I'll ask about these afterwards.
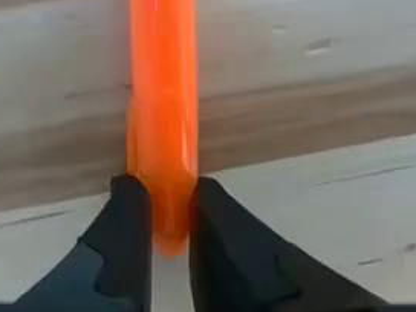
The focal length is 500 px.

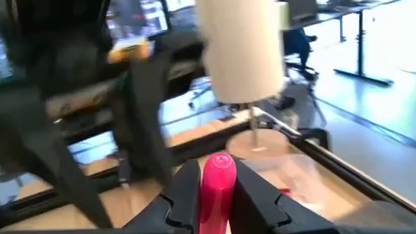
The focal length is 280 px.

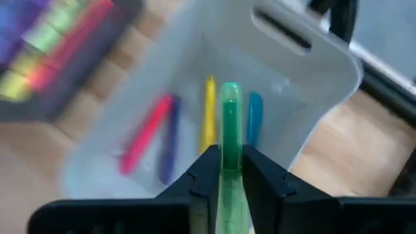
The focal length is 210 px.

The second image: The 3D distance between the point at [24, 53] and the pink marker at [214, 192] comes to 12.5cm.
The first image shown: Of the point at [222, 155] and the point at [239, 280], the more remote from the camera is the point at [222, 155].
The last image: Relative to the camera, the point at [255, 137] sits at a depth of 22.0cm.
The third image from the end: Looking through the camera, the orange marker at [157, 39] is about 8.0cm away.
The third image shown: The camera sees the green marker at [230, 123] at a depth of 9.4cm.
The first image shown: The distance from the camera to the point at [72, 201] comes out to 9.5cm.
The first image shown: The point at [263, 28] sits 8.6cm from the camera.
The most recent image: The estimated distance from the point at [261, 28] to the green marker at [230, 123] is 12.9cm.
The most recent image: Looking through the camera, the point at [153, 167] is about 21.7cm away.
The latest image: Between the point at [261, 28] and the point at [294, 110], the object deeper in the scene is the point at [294, 110].
